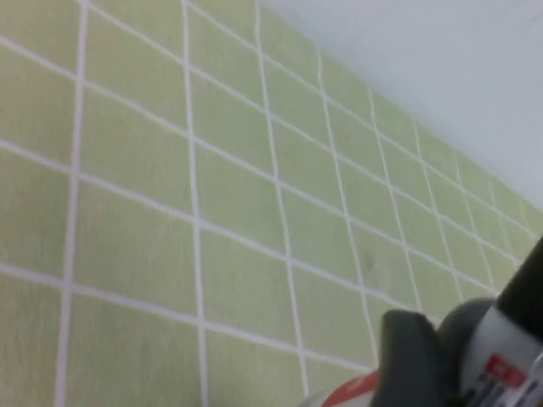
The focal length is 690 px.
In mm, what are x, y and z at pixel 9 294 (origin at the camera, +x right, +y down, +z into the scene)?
(-67, 23, 180)

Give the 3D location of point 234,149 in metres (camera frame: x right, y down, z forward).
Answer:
(-0.015, -0.022, 0.286)

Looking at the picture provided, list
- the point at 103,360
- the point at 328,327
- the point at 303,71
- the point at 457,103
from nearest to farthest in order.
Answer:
the point at 103,360 < the point at 328,327 < the point at 303,71 < the point at 457,103

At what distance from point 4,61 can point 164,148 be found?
6.0 cm

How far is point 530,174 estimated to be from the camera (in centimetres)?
51.9

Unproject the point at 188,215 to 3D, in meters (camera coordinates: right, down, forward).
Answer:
(-0.029, 0.004, 0.244)

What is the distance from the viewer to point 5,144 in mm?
203

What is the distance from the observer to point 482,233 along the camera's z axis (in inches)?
17.35

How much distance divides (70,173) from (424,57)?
0.267 meters

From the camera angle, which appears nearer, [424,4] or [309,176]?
[309,176]

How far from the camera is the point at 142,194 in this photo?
0.765 ft

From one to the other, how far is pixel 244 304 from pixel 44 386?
83mm

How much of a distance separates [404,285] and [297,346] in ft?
0.322

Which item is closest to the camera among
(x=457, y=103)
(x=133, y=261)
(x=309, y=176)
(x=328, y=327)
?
(x=133, y=261)

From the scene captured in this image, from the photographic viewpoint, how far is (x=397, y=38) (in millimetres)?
406

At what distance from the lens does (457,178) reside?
456 mm

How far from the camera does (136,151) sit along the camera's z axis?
9.51 inches

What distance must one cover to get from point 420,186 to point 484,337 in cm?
29.2

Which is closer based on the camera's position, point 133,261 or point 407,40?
point 133,261

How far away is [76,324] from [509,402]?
4.73 inches

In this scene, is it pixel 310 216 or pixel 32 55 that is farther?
pixel 310 216

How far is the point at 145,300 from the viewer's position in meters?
0.211

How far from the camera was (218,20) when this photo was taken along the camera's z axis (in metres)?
0.329
